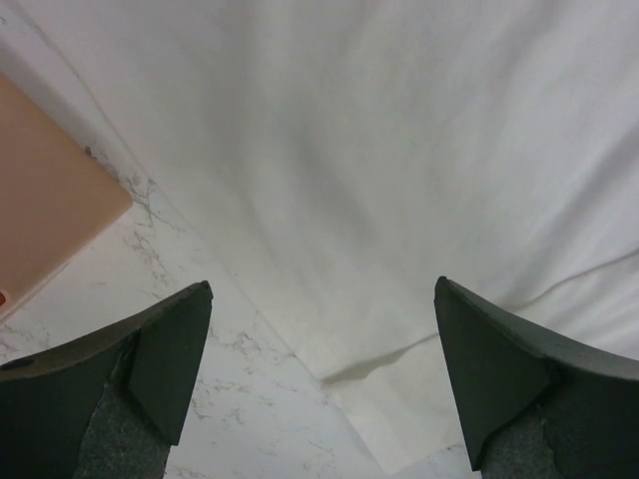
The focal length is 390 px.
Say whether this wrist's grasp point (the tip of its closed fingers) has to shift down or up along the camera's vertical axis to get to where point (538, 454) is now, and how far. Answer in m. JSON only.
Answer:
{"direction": "down", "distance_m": 0.024}

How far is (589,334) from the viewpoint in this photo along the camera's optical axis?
9.44 inches

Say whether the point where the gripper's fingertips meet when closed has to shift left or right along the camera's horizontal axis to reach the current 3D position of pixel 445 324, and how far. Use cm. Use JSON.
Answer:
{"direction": "right", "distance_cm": 4.3}

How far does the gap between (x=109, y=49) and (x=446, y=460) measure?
1.135 ft

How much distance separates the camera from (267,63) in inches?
6.89

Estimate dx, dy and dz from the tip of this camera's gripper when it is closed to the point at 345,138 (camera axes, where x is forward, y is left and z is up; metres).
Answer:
(0.040, -0.012, 0.068)

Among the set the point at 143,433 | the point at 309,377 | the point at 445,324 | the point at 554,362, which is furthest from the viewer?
the point at 309,377

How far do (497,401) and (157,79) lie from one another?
18.6 centimetres

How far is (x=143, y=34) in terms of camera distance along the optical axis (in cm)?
17.1

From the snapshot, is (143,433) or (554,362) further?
(143,433)

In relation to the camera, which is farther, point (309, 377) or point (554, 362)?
point (309, 377)

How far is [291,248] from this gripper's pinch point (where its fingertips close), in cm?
7.3

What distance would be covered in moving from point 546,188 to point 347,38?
12.2 cm

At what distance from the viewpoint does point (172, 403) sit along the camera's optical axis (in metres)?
0.11

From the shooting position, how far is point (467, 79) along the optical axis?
175 millimetres

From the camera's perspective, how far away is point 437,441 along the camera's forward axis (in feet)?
0.96

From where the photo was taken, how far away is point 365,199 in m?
0.20

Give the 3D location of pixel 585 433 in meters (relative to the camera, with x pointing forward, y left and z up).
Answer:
(0.064, -0.043, -0.032)

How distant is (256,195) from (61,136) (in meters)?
0.10

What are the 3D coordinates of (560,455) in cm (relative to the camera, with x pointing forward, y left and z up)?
(7.1, -4.3, -4.0)

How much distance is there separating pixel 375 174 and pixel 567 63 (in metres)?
0.10

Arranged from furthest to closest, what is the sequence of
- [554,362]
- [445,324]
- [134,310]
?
[134,310]
[445,324]
[554,362]

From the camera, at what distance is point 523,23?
0.16 meters

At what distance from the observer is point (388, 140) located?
0.619 ft

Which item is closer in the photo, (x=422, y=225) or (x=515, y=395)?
(x=515, y=395)

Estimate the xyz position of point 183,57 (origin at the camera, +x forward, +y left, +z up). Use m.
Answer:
(0.175, 0.064, 0.083)

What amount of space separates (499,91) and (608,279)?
0.425 feet
